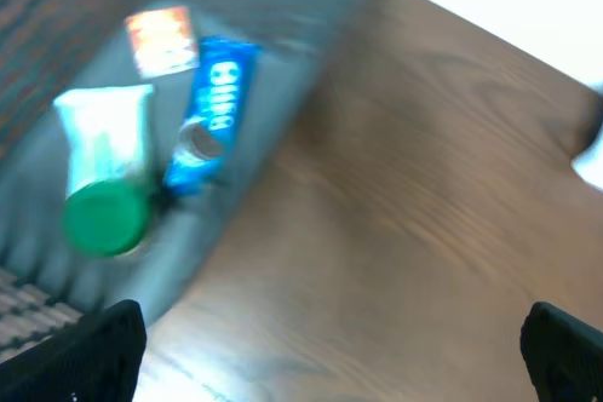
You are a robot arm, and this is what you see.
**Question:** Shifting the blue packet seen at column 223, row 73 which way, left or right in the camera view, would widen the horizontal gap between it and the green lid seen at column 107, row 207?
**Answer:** Right

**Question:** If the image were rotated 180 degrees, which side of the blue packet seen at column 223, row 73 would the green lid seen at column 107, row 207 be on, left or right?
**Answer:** Right

